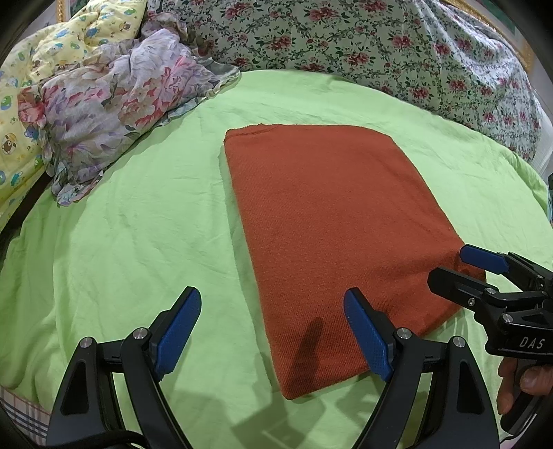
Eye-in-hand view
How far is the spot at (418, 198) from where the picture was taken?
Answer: Approx. 19.8cm
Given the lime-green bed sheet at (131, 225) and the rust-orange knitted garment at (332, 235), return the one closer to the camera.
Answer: The rust-orange knitted garment
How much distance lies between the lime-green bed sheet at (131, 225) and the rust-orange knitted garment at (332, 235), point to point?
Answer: Approx. 23.8cm
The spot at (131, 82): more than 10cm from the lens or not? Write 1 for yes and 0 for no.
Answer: 1
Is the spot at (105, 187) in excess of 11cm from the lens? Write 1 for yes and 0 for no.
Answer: 1
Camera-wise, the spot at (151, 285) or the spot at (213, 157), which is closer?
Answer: The spot at (151, 285)
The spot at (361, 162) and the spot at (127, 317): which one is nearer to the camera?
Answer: The spot at (127, 317)
